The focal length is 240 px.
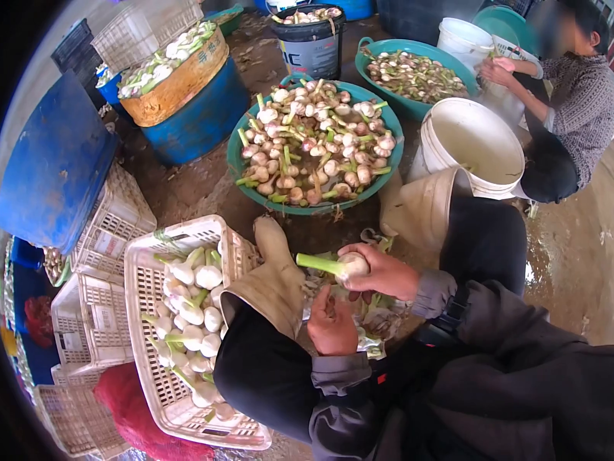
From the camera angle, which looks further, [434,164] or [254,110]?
[254,110]

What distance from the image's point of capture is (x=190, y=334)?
46.1cm

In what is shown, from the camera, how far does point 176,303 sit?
1.585 ft

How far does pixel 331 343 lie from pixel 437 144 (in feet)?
1.476

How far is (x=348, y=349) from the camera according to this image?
29.0 centimetres

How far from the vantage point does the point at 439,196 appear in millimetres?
411

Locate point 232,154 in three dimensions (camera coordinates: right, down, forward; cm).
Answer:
(-23.7, -23.1, 67.7)

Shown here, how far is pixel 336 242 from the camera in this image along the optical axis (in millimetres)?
702

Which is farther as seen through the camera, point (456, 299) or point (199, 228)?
point (199, 228)

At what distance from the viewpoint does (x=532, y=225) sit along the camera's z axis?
1.980 ft

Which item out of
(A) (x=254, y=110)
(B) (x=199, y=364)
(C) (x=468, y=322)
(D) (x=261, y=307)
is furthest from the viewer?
(A) (x=254, y=110)

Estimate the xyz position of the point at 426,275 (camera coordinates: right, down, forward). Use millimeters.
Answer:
(171, 66, 304)

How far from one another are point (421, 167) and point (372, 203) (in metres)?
0.200

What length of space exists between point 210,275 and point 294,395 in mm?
328

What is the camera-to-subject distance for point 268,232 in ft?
2.141

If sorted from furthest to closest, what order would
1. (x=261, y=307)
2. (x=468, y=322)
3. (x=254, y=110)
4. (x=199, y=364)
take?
(x=254, y=110) > (x=199, y=364) > (x=261, y=307) > (x=468, y=322)

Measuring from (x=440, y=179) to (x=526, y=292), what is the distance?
0.625 m

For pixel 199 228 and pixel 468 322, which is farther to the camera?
pixel 199 228

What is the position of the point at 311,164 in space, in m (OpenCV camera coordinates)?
(0.010, -0.191, 0.662)

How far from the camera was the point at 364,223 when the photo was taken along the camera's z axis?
695 millimetres

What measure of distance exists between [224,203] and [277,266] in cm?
35.3

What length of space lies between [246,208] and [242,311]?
433mm

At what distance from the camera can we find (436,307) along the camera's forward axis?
10.97 inches
